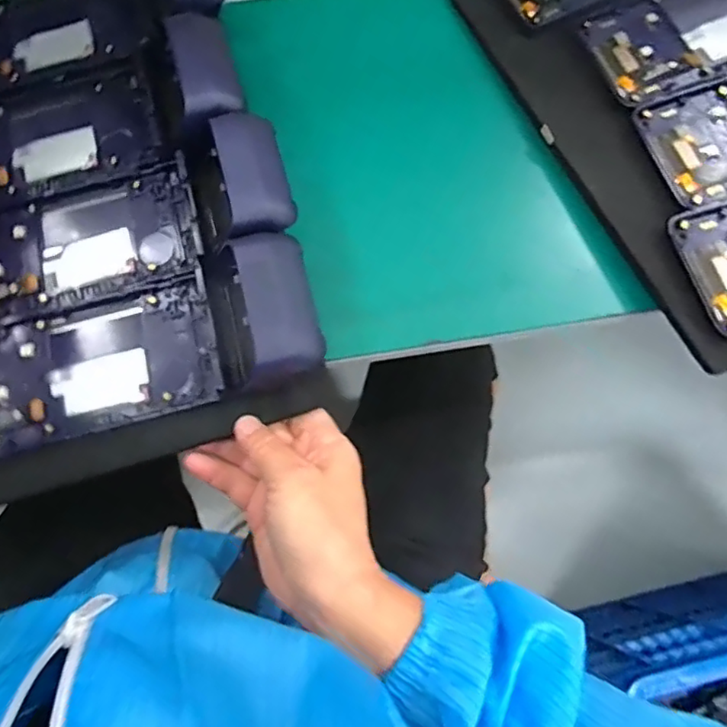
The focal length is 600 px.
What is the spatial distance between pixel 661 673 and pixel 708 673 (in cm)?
4.5

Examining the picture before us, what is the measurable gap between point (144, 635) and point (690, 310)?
0.334 m

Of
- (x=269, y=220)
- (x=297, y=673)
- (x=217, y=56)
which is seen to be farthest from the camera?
(x=217, y=56)

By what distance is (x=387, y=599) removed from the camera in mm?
297

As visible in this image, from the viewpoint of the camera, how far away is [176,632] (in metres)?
0.246

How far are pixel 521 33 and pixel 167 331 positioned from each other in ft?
1.066

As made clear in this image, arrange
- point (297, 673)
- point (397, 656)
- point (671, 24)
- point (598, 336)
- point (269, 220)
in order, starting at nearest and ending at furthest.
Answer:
point (297, 673) < point (397, 656) < point (269, 220) < point (671, 24) < point (598, 336)

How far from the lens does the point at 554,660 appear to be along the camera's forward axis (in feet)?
0.922

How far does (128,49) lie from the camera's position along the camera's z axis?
1.334 ft

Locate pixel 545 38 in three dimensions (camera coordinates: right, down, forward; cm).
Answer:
(12.8, -23.1, 41.8)

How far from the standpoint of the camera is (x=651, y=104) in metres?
0.397

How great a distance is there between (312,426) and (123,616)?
141 millimetres

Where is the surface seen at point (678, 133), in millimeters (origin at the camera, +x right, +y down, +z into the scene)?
(202, -150, 392)

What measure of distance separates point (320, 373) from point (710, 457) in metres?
1.120

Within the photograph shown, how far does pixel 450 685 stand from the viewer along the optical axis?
0.907 ft

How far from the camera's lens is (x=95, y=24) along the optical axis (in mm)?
415

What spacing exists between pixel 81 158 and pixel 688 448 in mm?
1217

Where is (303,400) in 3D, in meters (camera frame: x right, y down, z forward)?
(-0.036, 0.021, 0.357)

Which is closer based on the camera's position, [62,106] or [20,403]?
[20,403]

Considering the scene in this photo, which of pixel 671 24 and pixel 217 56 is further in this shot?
pixel 671 24

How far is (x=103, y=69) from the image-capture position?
15.89 inches

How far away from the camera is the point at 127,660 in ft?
0.735

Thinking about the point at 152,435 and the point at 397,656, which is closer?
the point at 397,656
